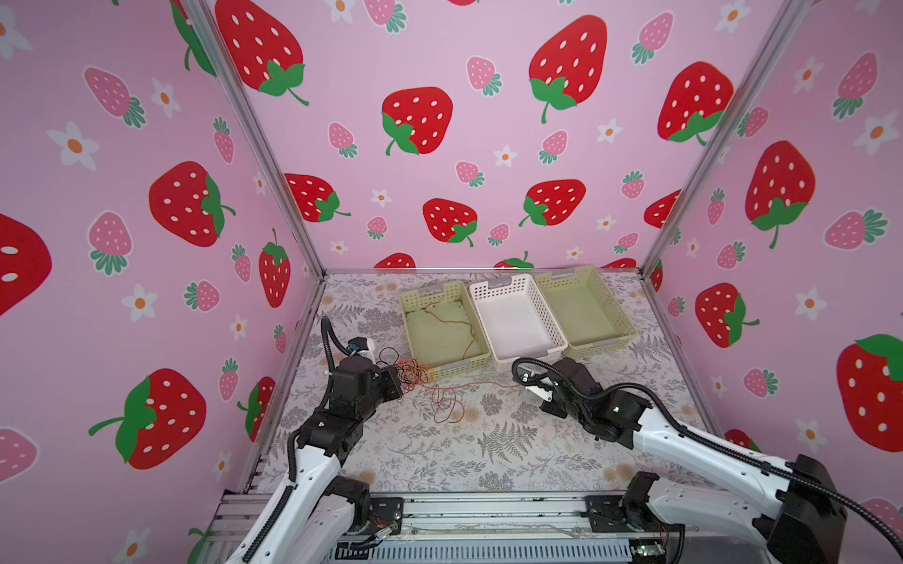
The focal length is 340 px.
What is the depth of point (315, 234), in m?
1.136
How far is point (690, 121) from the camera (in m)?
0.889
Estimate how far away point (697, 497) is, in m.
0.567
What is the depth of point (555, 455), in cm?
84.0
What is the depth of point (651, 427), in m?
0.528
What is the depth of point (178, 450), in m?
0.657
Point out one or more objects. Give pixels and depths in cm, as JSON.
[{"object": "white perforated basket", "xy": [516, 324], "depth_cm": 108.1}]
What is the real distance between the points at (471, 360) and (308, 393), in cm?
45.8
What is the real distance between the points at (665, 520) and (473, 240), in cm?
89.2
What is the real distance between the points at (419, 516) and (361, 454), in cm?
20.0
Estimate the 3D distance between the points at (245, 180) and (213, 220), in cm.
20.6
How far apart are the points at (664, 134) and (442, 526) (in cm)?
110.5
